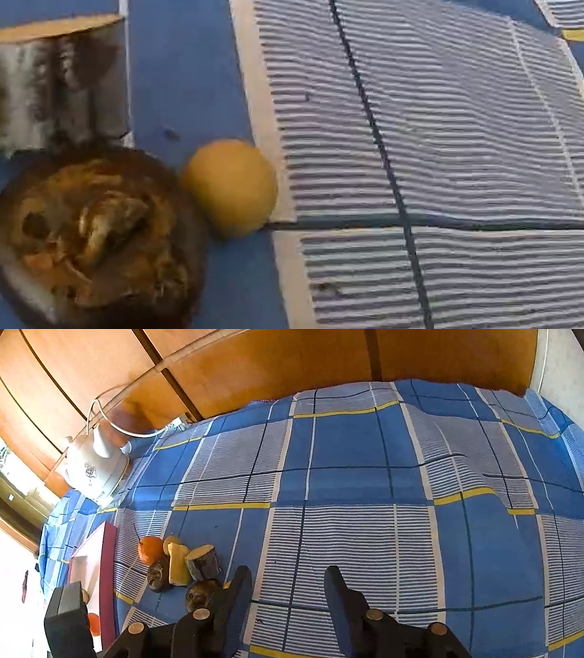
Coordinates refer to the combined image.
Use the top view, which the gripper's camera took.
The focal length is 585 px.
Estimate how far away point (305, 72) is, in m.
0.180
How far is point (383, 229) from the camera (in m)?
0.162
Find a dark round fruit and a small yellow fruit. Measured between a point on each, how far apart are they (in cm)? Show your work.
Dark round fruit: pixel (94, 261), depth ≈ 11.1 cm
Small yellow fruit: pixel (231, 187), depth ≈ 13.5 cm
Difference in the image plane ≈ 3.1 cm
Depth difference = 13.5 − 11.1 = 2.4 cm
Total distance = √(difference in the image plane² + depth difference²) = √(3.1² + 2.4²) = 3.9 cm
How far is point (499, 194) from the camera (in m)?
0.182
